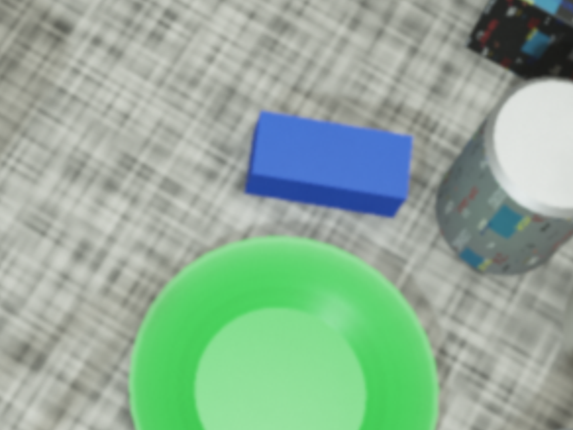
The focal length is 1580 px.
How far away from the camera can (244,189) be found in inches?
34.21

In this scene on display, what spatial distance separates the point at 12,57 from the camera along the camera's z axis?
2.863 feet

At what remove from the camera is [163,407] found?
0.811 metres

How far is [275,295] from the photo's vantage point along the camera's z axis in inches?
33.27
